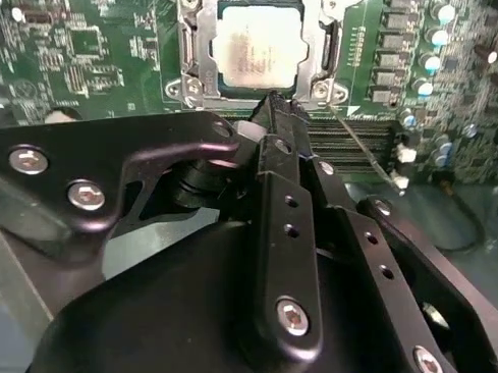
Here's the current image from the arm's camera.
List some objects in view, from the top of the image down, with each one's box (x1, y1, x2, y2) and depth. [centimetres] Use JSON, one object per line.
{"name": "silver cylindrical capacitor", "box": [431, 3, 456, 25], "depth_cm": 19.8}
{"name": "silver cylindrical capacitor", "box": [425, 28, 450, 48], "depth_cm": 20.3}
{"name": "silver cylindrical capacitor", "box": [420, 53, 442, 74], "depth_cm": 21.0}
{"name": "silver cylindrical capacitor", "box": [412, 78, 434, 97], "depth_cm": 21.8}
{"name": "silver cylindrical capacitor", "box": [399, 108, 419, 129], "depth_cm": 22.9}
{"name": "silver cylindrical capacitor", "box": [435, 135, 453, 155], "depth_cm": 24.4}
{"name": "black cable", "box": [436, 179, 487, 255], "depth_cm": 22.2}

